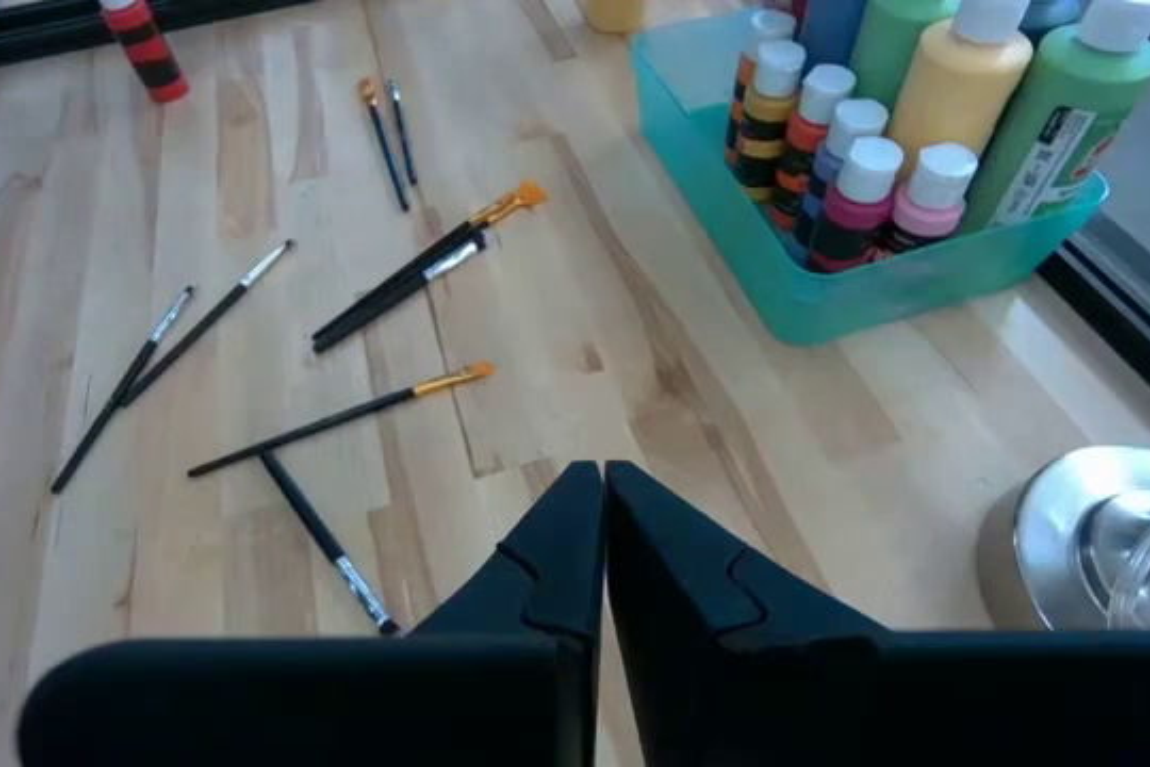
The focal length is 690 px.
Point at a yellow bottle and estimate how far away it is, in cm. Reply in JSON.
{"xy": [972, 54], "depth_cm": 31.6}
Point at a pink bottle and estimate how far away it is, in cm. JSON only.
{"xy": [929, 199], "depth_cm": 33.3}
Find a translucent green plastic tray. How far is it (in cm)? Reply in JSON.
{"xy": [816, 307], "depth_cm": 36.2}
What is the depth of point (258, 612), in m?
0.324
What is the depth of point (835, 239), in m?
0.373
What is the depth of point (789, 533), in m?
0.329
